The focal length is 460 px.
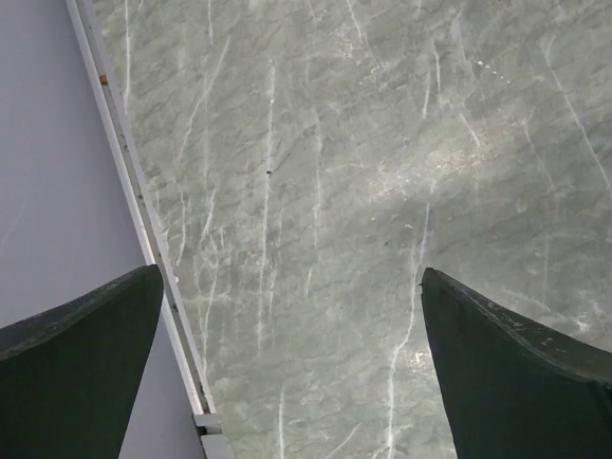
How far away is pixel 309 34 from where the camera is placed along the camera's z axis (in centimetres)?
27.8

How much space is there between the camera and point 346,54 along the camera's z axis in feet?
0.89

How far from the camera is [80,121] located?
38.7 cm

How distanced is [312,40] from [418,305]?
0.17 metres

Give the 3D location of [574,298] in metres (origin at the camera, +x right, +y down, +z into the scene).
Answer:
(0.141, 0.036, 0.237)

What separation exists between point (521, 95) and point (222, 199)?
0.20 metres

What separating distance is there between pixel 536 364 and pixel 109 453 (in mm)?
101

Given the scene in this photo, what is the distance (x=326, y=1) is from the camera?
0.27 meters

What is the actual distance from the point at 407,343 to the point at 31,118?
12.70 inches

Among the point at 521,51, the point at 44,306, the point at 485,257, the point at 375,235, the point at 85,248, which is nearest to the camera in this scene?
the point at 521,51

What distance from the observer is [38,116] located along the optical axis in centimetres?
35.6

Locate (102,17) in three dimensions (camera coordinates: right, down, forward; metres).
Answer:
(-0.157, -0.163, 0.347)

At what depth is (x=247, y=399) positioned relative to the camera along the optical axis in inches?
13.37

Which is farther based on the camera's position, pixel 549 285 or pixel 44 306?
pixel 44 306

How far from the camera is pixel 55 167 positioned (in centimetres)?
35.6

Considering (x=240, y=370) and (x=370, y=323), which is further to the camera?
(x=240, y=370)

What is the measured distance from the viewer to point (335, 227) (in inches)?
11.39

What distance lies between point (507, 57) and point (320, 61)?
0.348ft

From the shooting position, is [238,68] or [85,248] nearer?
[238,68]

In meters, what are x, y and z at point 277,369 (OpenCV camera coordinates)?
(-0.020, 0.099, 0.324)

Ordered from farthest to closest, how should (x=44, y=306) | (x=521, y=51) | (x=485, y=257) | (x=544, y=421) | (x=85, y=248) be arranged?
(x=85, y=248) → (x=44, y=306) → (x=485, y=257) → (x=521, y=51) → (x=544, y=421)

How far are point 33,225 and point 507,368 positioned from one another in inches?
13.38

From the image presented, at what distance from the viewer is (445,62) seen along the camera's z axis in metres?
0.25
